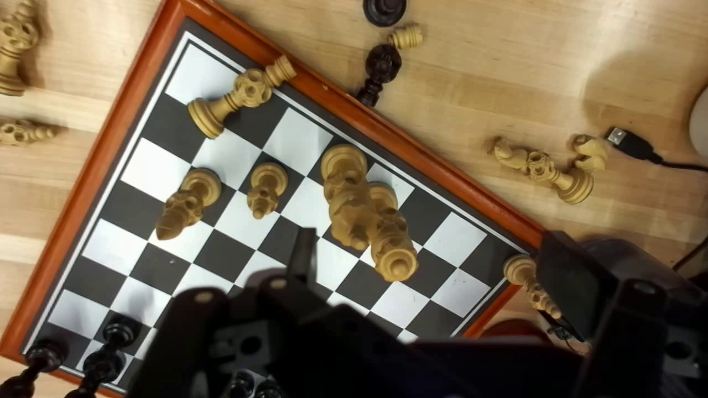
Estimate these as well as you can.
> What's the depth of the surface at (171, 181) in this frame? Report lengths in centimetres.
31.6 cm
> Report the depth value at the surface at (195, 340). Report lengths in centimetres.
8.9 cm
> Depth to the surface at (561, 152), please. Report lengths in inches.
13.6 in
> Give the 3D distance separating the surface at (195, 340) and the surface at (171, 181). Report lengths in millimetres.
255 mm
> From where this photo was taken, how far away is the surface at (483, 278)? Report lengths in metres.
0.363 m
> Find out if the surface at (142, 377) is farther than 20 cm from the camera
no
